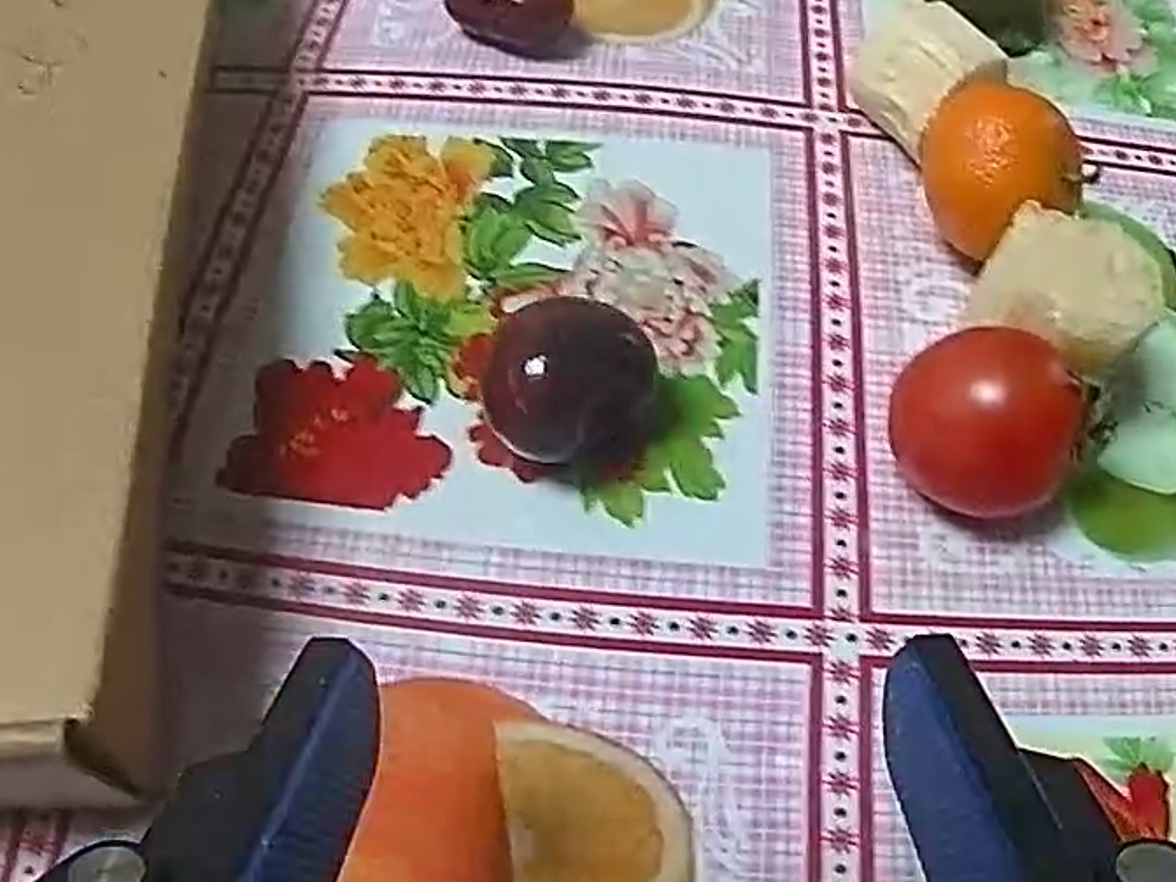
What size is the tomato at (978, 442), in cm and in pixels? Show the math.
True size ≈ 3.1 cm
Opposite edges: (962, 518), (1004, 328)
Size in pixels = sqrt((1004 - 962)^2 + (518 - 328)^2) = 195 px
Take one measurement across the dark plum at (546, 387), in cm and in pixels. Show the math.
True size ≈ 3.0 cm
Opposite edges: (477, 384), (659, 394)
Size in pixels = sqrt((659 - 477)^2 + (394 - 384)^2) = 182 px
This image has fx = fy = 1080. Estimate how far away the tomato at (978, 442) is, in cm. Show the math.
Depth = focal length * true size / size in pixels = 1080 * 3.1 / 195 = 17.2 cm
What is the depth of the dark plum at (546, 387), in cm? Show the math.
Depth = focal length * true size / size in pixels = 1080 * 3.0 / 182 = 17.8 cm
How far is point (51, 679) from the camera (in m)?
0.153
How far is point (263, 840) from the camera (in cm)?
7.9
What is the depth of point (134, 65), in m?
0.233
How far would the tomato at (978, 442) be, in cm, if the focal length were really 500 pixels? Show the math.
Depth = focal length * true size / size in pixels = 500 * 3.1 / 195 = 7.9 cm
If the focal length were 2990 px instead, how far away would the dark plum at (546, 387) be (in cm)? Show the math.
Depth = focal length * true size / size in pixels = 2990 * 3.0 / 182 = 49.3 cm
